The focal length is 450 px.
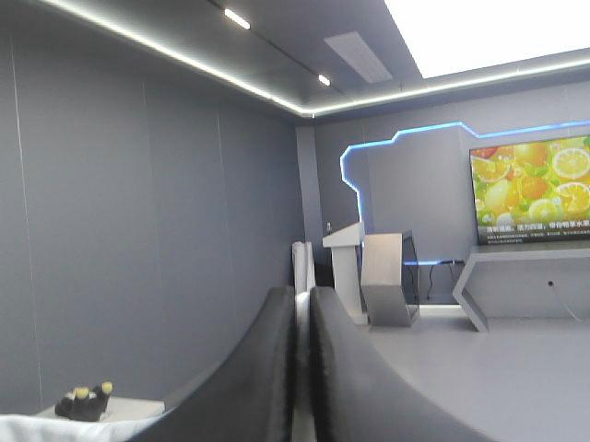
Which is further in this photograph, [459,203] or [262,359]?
[459,203]

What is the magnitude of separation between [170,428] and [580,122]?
3818mm

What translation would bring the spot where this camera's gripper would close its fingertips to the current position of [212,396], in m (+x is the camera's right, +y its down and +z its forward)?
(-0.014, -0.001, -0.051)

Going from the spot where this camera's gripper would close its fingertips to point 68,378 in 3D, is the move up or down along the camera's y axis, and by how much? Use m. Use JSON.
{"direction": "down", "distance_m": 0.799}

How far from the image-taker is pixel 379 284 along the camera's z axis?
11.201 feet

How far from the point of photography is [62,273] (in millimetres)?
2129

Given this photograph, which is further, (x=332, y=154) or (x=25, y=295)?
(x=332, y=154)

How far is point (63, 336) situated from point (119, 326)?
0.309 metres

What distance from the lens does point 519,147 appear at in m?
3.391

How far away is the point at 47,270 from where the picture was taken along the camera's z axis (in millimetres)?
2074

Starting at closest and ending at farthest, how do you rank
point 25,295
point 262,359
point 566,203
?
1. point 262,359
2. point 25,295
3. point 566,203

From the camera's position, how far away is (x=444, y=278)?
3586 mm

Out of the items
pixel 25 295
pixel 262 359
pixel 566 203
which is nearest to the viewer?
pixel 262 359

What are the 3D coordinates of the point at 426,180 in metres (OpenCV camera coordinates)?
(1.059, -0.151, 3.658)

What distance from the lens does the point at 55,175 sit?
6.981 ft

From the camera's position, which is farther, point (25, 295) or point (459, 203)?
point (459, 203)

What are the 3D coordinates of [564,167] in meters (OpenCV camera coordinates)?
(1.923, -0.233, 3.271)

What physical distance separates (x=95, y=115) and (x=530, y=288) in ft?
10.055

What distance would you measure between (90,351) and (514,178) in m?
3.014

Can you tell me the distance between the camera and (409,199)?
3714 millimetres

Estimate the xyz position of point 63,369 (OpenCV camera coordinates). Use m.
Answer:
(-1.060, 0.781, 2.110)

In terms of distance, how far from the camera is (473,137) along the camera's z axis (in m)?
3.528

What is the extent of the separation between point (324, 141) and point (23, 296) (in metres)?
2.695

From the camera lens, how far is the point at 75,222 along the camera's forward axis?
7.207ft

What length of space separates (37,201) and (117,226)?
43.7 centimetres

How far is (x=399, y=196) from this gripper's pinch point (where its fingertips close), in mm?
3730

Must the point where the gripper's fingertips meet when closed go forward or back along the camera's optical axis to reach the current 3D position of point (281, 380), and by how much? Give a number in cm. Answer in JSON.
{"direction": "back", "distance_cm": 4.6}
